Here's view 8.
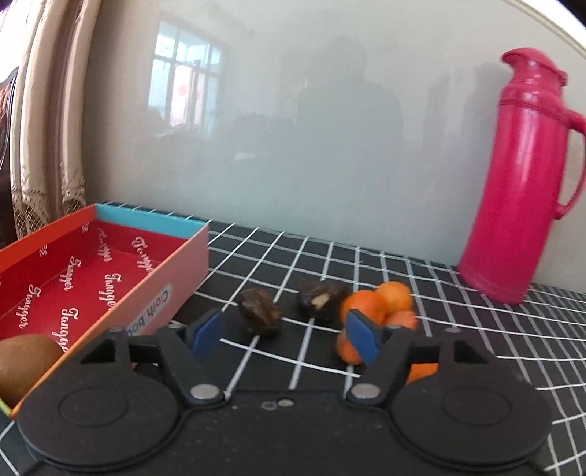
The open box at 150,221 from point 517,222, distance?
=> 46cm
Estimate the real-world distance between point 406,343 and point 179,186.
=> 48cm
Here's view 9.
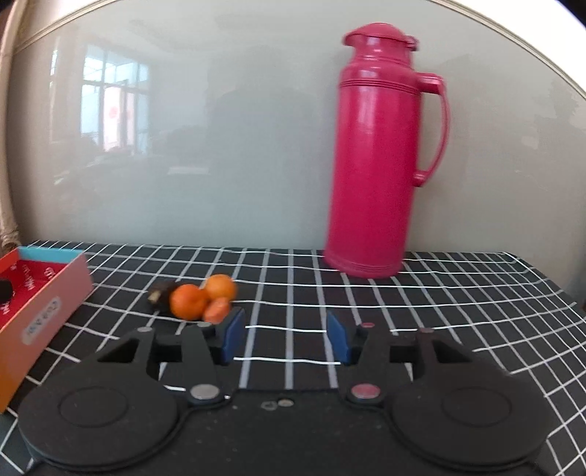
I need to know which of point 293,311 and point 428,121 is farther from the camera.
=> point 428,121
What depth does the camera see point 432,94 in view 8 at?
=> 33cm
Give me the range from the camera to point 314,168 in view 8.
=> 41cm
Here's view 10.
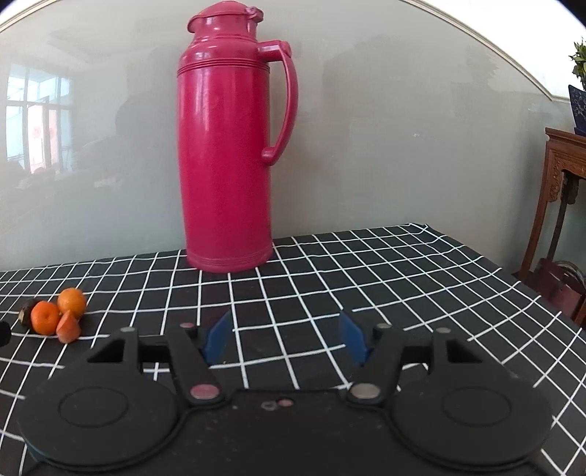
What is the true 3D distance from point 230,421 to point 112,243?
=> 48cm
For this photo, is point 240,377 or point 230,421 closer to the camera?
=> point 230,421
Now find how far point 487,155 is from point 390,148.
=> 37cm
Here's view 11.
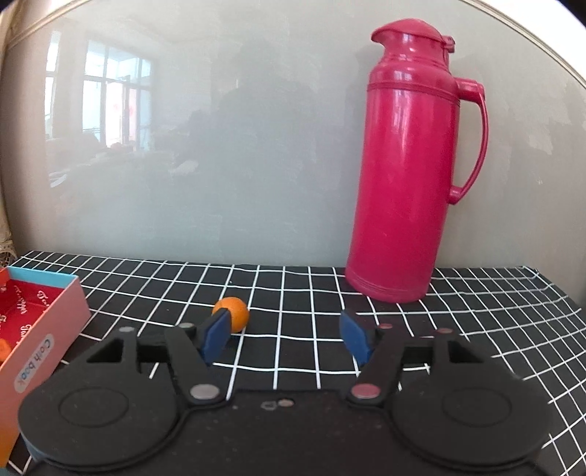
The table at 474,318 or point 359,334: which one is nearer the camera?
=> point 359,334
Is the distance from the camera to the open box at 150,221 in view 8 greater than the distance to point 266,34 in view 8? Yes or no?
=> no
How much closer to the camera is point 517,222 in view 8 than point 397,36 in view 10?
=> 14cm
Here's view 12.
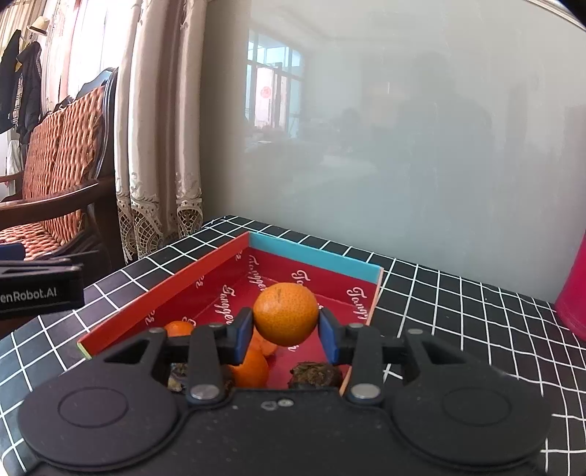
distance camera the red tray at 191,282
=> 25cm
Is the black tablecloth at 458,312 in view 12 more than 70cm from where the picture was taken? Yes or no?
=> no
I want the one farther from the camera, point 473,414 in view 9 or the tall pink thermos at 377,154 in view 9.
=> the tall pink thermos at 377,154 in view 9
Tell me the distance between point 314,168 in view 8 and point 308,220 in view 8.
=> 9cm
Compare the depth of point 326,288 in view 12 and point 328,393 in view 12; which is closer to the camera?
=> point 328,393 in view 12
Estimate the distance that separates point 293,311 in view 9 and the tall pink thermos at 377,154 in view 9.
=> 23cm
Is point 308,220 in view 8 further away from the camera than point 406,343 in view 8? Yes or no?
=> yes
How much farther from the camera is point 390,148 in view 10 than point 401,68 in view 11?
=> 25cm
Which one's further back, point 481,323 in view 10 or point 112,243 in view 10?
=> point 112,243 in view 10
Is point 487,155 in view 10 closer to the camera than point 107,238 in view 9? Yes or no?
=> no
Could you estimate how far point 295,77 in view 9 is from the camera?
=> 39cm
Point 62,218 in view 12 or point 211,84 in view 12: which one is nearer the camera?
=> point 211,84 in view 12
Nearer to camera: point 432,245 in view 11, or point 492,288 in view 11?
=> point 432,245 in view 11
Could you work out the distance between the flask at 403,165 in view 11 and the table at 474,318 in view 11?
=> 23cm
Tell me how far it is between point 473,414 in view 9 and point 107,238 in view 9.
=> 62cm
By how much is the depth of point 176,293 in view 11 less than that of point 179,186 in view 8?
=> 13cm
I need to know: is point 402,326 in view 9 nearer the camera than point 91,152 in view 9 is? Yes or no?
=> yes
